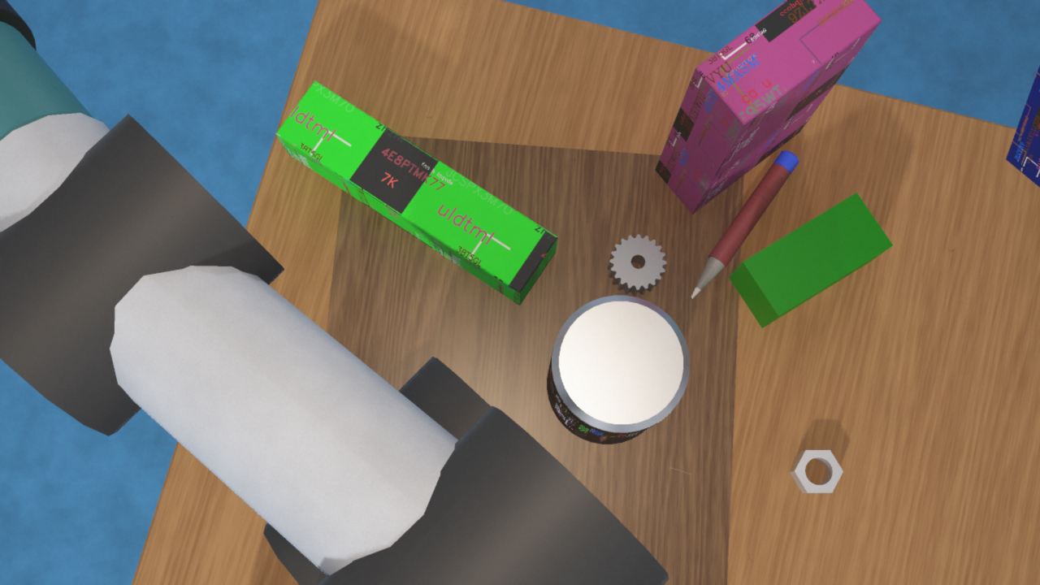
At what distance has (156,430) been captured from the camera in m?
1.485

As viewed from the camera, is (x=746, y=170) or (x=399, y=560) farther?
(x=746, y=170)

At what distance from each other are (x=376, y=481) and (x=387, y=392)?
0.154 feet

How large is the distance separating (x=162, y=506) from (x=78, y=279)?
0.262 metres

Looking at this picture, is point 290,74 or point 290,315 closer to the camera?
point 290,315

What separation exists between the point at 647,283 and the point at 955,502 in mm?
232

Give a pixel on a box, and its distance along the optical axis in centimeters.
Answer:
(760,93), 57.4 centimeters

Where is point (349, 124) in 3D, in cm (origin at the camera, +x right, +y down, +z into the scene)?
(-10.5, -10.3, 70.9)

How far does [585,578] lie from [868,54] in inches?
51.77

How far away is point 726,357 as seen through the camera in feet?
2.378

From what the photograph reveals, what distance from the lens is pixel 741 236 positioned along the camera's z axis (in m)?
0.727

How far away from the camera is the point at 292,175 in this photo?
748 mm

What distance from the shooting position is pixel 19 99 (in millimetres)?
533

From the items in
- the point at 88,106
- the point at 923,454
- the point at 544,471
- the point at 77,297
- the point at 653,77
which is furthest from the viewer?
the point at 88,106

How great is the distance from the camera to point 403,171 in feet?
2.308

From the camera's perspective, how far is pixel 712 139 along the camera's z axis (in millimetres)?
622

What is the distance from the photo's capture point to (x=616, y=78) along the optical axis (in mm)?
761

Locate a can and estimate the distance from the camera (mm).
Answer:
(617,369), 613 mm

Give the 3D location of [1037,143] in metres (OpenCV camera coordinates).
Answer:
(0.268, -0.077, 0.597)
